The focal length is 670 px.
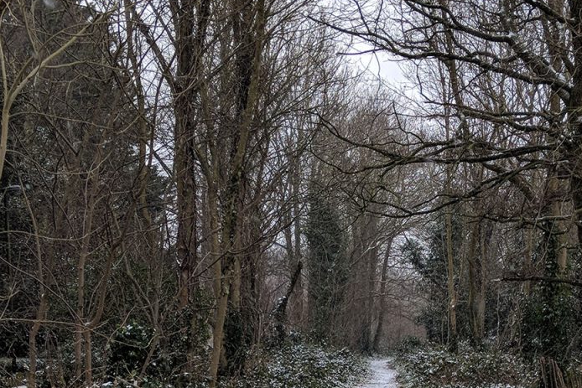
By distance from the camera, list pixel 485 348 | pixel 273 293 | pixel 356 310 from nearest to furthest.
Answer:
pixel 485 348, pixel 273 293, pixel 356 310

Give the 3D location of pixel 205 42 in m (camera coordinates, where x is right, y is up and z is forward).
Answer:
(-1.18, 2.14, 9.85)

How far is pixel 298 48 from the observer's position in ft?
47.3

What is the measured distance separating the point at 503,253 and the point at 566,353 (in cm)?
913

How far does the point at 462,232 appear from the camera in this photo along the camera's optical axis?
23517 mm

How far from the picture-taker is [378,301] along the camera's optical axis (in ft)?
125

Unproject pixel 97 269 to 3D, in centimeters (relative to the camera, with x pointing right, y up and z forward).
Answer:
(-347, -139, 1262)

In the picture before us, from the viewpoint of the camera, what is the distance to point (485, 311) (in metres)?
24.7

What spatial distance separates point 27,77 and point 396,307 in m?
35.1

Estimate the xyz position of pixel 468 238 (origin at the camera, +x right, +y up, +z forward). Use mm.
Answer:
(5814, -1453, 21473)

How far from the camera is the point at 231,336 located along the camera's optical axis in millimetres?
13020

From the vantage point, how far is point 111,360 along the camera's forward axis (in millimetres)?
9254

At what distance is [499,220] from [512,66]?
2291 millimetres

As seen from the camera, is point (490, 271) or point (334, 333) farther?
point (334, 333)

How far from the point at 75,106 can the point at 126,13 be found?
4.33m

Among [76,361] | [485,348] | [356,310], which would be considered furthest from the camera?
[356,310]

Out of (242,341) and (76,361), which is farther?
(242,341)

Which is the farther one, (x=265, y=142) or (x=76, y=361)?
(x=265, y=142)

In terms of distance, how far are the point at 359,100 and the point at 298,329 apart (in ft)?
28.7

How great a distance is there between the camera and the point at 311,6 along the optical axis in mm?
11380

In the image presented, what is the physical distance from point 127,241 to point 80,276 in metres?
0.87

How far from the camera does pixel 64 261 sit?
1210 centimetres

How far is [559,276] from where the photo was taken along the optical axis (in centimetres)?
1290
